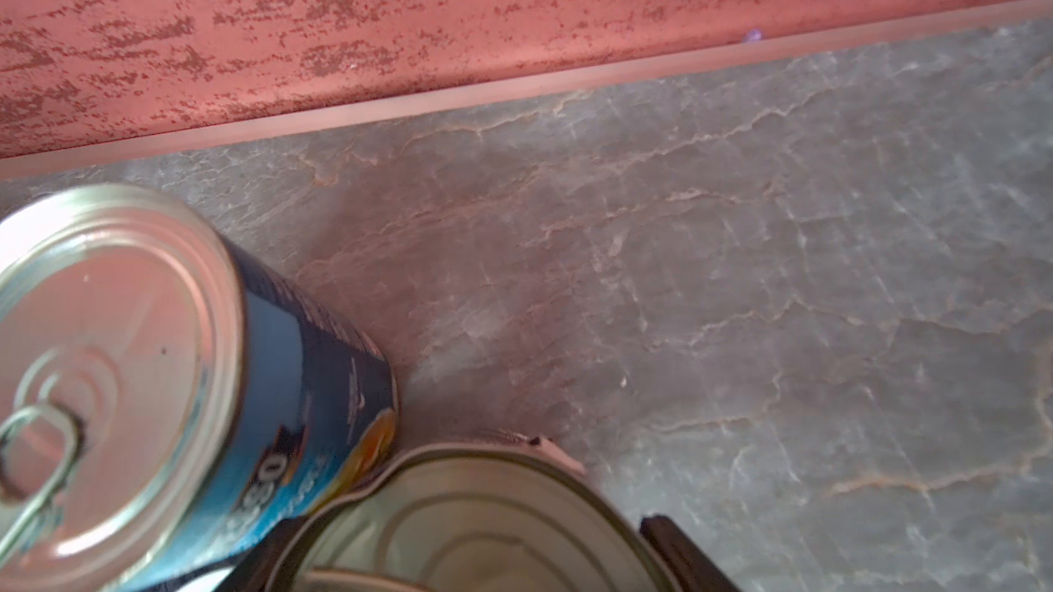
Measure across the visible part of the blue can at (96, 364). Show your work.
Real size: about 8.6 cm
Edges: (36, 202), (175, 576)
Apparent size = sqrt((175 - 36)^2 + (576 - 202)^2) = 399 px
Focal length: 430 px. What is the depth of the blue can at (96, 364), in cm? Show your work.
Distance from the camera = focal length * real size / apparent size = 430 * 8.6 / 399 = 9.3 cm
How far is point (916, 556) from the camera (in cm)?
15.2
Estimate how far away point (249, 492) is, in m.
0.093
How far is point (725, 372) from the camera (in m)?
0.176
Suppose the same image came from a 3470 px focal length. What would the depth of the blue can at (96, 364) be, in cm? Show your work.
Distance from the camera = focal length * real size / apparent size = 3470 * 8.6 / 399 = 74.8 cm
